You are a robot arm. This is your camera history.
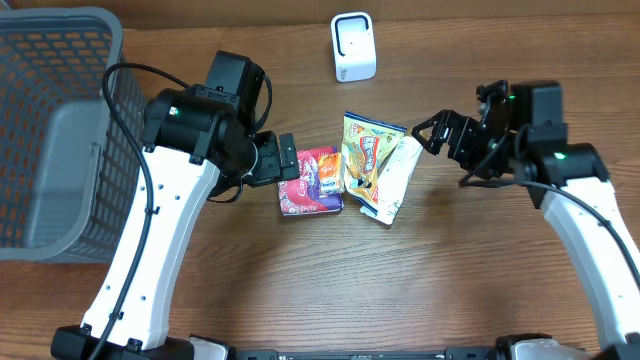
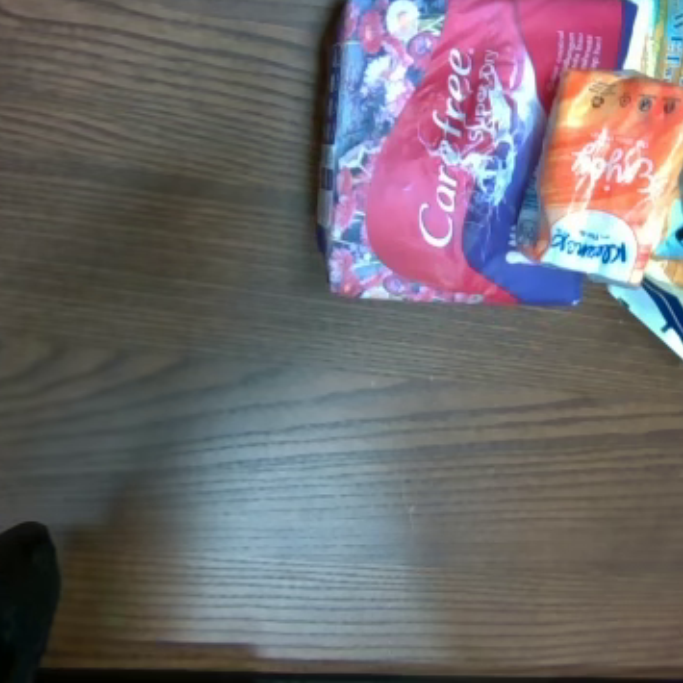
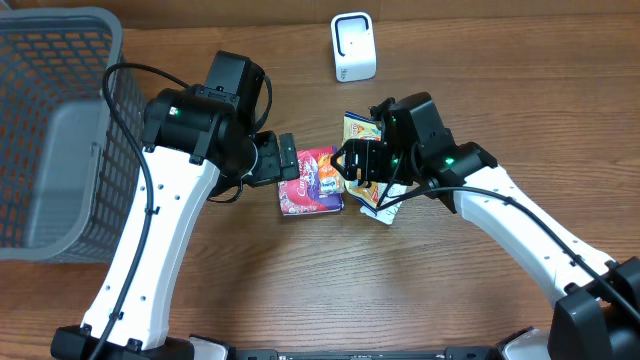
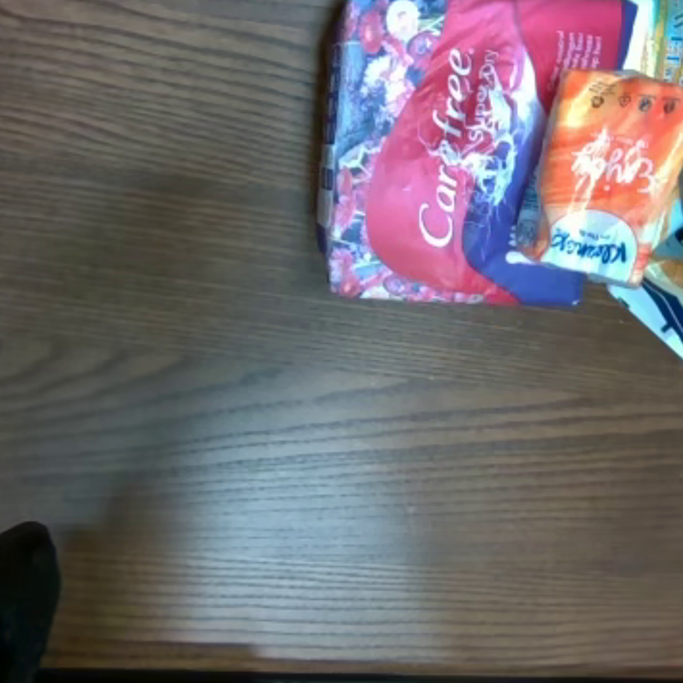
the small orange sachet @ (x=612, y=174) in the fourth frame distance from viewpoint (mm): 232
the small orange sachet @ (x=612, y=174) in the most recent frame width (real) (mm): 51
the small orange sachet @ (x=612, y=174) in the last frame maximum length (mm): 74
